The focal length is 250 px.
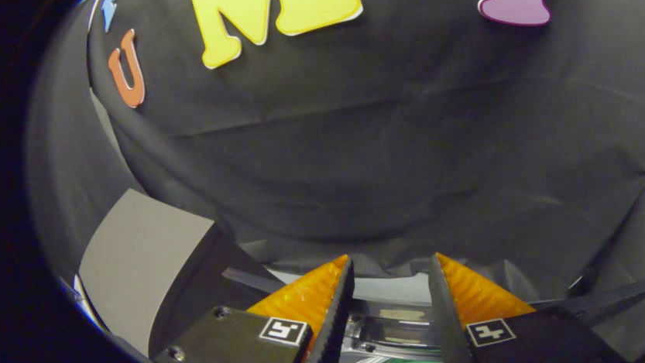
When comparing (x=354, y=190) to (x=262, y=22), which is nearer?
(x=262, y=22)

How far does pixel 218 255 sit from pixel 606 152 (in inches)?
26.86

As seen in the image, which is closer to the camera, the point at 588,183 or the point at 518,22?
the point at 518,22

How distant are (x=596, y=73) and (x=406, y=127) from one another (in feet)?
1.314

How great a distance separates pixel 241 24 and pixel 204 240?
392 mm

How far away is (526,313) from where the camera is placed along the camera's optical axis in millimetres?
56

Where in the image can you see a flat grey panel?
(143, 259)

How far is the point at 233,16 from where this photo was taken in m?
0.330

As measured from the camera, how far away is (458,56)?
0.298 metres

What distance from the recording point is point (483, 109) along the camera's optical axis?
1.163 ft

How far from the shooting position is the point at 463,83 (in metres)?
0.333

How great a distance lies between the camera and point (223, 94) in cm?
50.2

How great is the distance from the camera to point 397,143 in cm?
47.3

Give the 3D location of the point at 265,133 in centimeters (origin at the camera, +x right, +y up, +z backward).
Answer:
(-13.6, 12.1, -56.0)

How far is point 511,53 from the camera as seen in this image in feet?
0.846

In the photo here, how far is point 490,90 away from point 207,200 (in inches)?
41.02

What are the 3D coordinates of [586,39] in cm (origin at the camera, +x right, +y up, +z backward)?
(40.3, 27.0, -15.3)

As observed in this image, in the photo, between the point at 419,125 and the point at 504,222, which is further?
the point at 504,222
